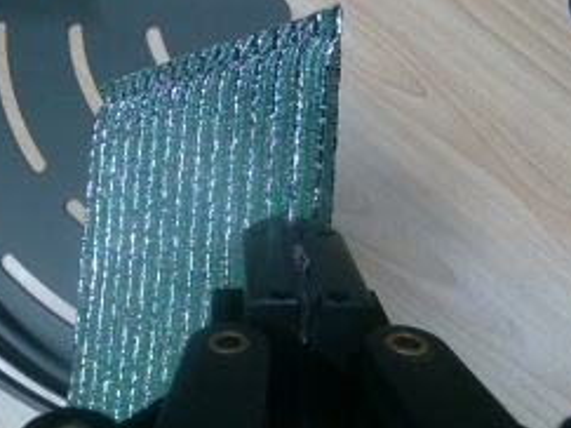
Estimate the camera's range to the pouch located at x=210, y=229.
Answer:
14.2 cm
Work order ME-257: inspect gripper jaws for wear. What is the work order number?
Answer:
The work order number is ME-257.
I need the actual distance from the spot at pixel x=262, y=88 to the spot at pixel x=179, y=245, not the on-screen one.
Answer:
5.2 cm
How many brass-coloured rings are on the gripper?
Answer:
Two
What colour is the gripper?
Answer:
Black
What's the range from the camera to the spot at pixel x=78, y=5?
Answer:
26.2 cm
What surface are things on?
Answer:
They are on a light surface with a wood grain.
